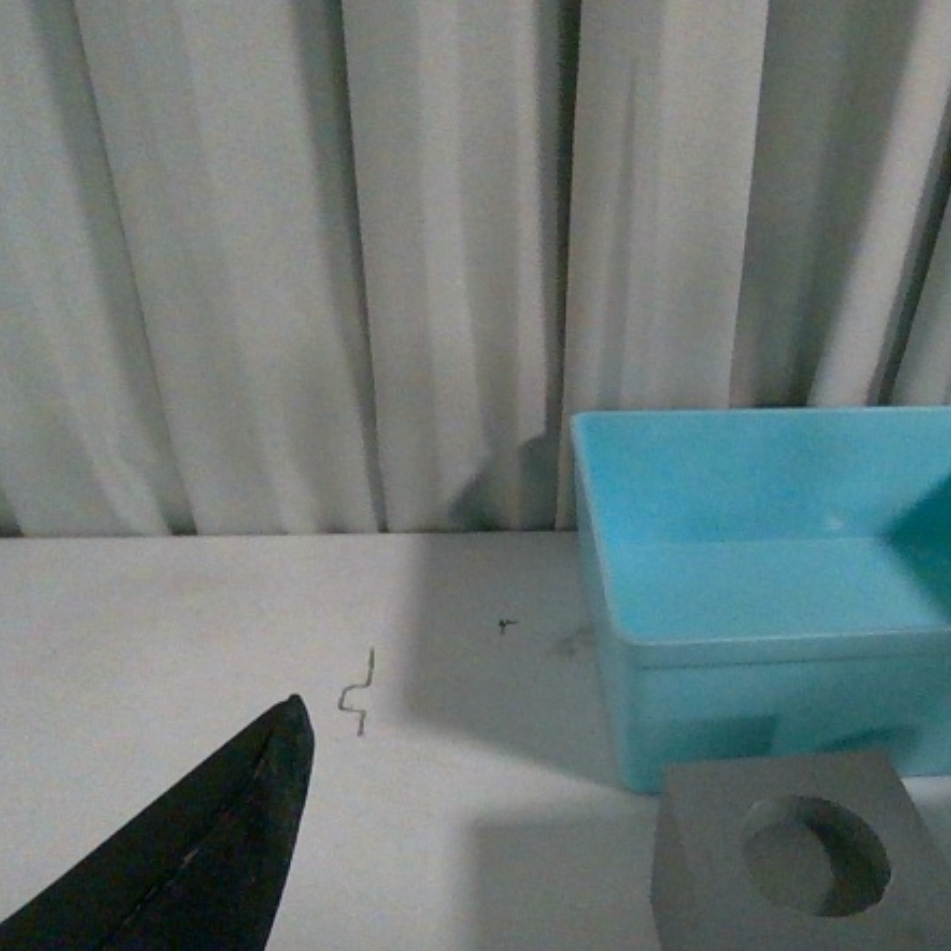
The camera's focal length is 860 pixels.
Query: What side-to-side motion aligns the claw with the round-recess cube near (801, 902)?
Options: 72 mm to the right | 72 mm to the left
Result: 72 mm to the right
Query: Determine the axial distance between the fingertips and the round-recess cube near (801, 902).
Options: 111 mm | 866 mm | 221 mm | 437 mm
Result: 111 mm
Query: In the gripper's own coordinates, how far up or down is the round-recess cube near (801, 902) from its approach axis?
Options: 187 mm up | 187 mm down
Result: 187 mm down
